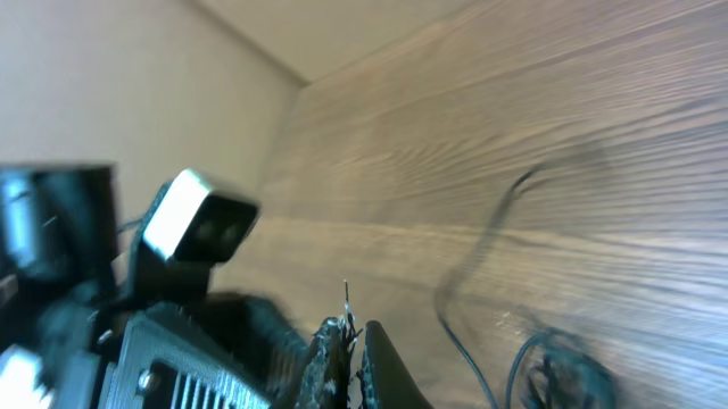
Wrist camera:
Prompt: i need the depth for the surface at column 546, row 99
Roughly is fine. Say it as you would aloud.
Response: sixteen inches

Prompt: Checking: how far is the surface at column 497, row 98 from my camera right now? Roughly is fine. Say it as you would aloud.
Response: eighteen inches

Prompt: Quick one: depth of the surface at column 99, row 225? Roughly is fine. Say it as you would aloud.
Response: eight inches

Prompt: Compared with the surface at column 423, row 36, is the surface at column 634, row 337 farther from the camera? Write 1 for yes and 0 for no.
Response: 0

Prompt: Compute the depth of the surface at column 571, row 307 in camera coordinates. Roughly is fine. Say it as you would aloud.
Response: twelve inches

Prompt: how far between the surface at column 634, row 337 and the surface at column 664, row 181
Roughly is fine. Say it as you would aloud.
Response: five inches

